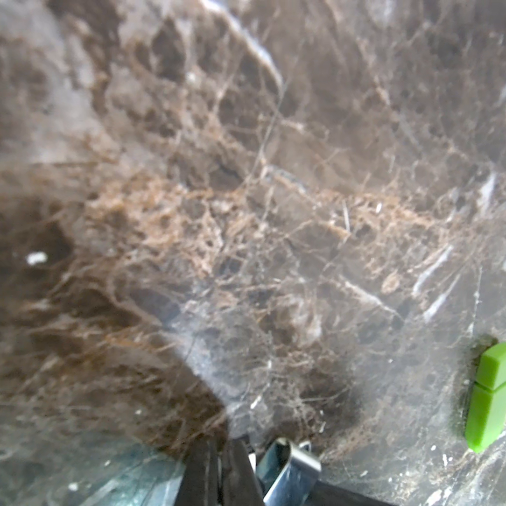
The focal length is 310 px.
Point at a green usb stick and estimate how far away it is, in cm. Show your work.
Pixel: (493, 388)
Opposite edges: (476, 452), (505, 342)
Apparent size = sqrt((505 - 476)^2 + (452 - 342)^2) = 114 px
Real size: about 6.0 cm
Depth = focal length * real size / apparent size = 310 * 6.0 / 114 = 16.3 cm
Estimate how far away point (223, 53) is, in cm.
6.8
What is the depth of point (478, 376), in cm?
15.8
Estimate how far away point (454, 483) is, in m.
0.190
